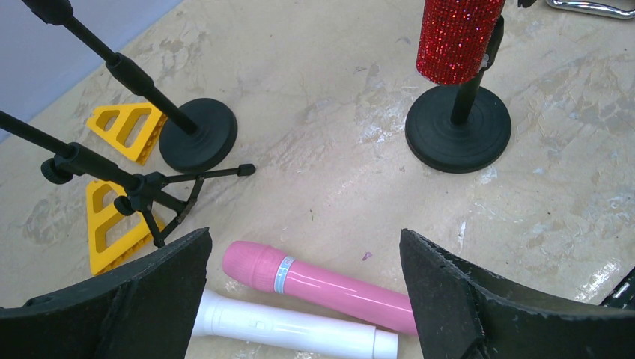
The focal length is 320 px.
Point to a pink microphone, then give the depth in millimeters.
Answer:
[329, 283], 298 millimeters

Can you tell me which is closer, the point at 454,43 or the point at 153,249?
the point at 454,43

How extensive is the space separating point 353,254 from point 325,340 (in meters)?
0.088

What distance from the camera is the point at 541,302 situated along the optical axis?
0.222 ft

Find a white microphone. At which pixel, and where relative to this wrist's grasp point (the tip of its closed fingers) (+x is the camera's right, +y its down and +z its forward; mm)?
[288,329], offset (-23, 109, 143)

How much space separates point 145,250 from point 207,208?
0.091 meters

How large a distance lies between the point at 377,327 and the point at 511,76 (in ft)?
1.038

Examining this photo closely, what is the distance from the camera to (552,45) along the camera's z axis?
374 millimetres

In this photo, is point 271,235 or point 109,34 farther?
point 109,34

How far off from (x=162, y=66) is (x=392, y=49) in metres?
0.355

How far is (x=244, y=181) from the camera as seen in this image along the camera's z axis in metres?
0.396

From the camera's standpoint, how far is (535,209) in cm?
31.3

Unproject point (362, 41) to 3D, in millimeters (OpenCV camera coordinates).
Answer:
(55, -192, 438)

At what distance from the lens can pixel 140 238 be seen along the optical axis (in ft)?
1.249

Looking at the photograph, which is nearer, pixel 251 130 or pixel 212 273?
pixel 212 273

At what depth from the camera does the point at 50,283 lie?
403mm

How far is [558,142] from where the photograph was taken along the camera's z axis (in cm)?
33.2

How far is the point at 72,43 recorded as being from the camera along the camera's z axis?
52.7cm

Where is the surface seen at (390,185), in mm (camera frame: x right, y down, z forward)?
(75, 4, 354)
